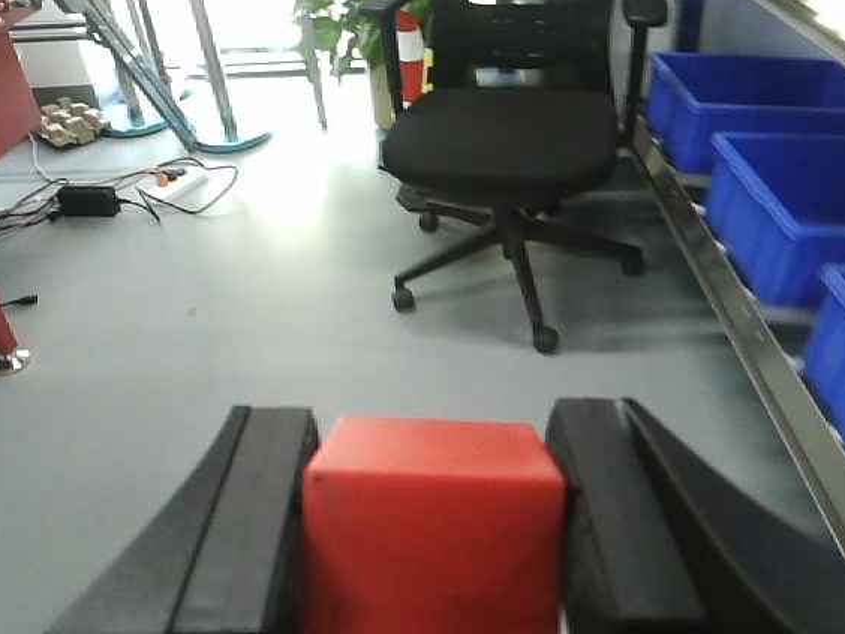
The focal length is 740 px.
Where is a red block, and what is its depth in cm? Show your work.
Position in the image: (435, 517)
Edges: (304, 525), (561, 525)
Apparent span = 561 - 304 = 257 px
Physical span ≈ 3.2 cm
Distance from the camera = focal length · physical span / apparent span = 740 · 3.2 / 257 = 9.2 cm
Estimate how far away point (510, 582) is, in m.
0.095
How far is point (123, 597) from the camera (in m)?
0.071
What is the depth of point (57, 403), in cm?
157.8
